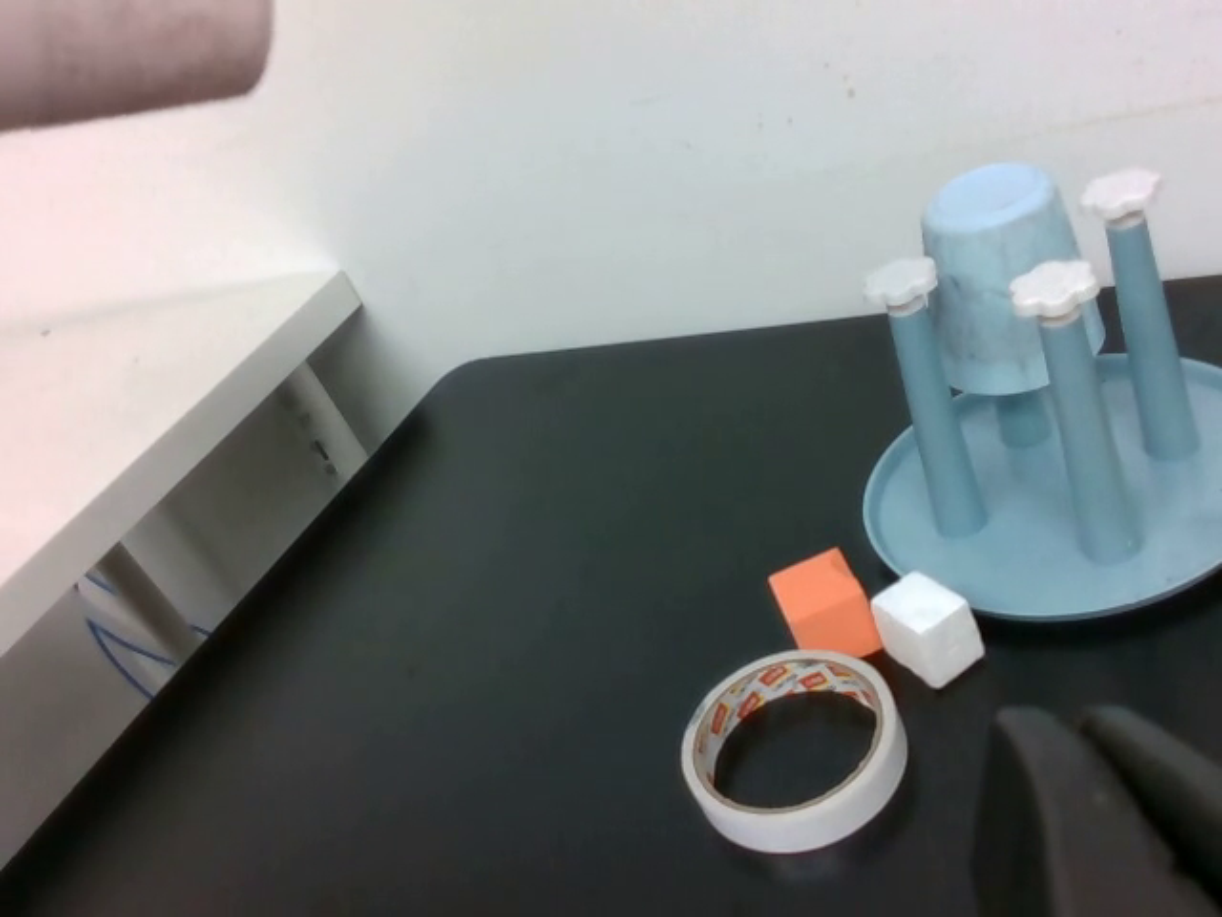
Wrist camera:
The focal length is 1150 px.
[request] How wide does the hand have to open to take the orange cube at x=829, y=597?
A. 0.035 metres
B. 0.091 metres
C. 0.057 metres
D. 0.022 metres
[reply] A
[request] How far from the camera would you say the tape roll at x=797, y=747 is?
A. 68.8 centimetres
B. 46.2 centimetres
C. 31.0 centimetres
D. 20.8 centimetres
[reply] B
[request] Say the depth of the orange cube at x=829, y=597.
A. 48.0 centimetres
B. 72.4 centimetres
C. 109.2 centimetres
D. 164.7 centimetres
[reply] A
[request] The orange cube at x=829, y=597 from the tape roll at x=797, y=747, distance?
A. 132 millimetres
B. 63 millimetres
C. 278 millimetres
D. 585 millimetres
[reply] B
